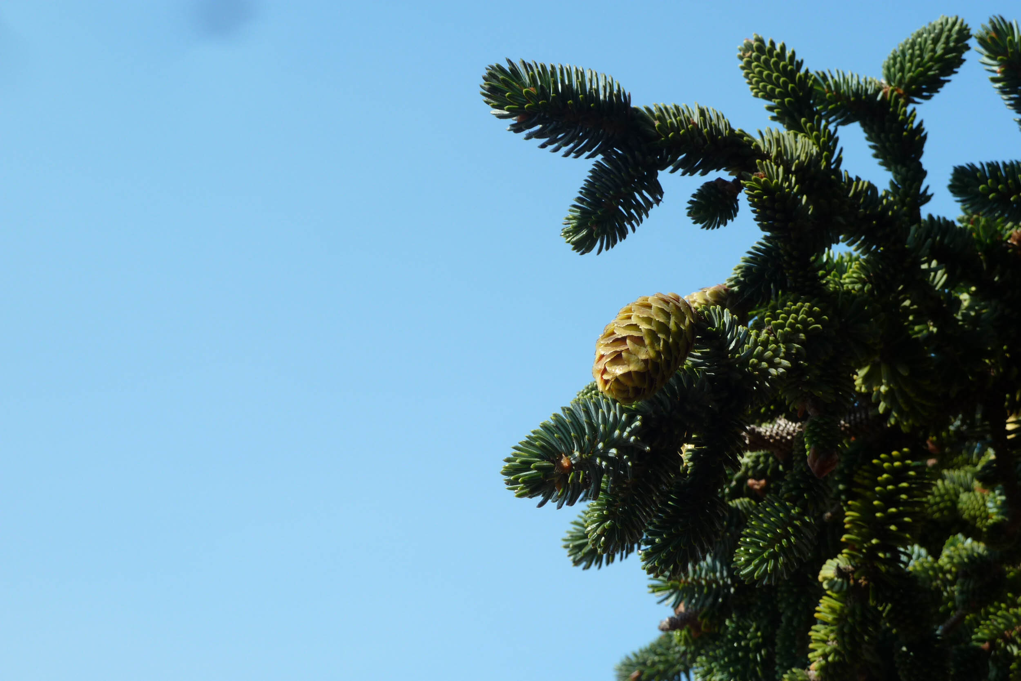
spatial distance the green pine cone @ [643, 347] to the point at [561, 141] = 0.22m
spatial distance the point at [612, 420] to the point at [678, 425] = 0.05m
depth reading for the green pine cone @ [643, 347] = 0.82m
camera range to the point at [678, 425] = 0.87m
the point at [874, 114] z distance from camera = 1.09m
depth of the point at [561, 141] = 0.96m
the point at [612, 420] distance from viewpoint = 0.85m
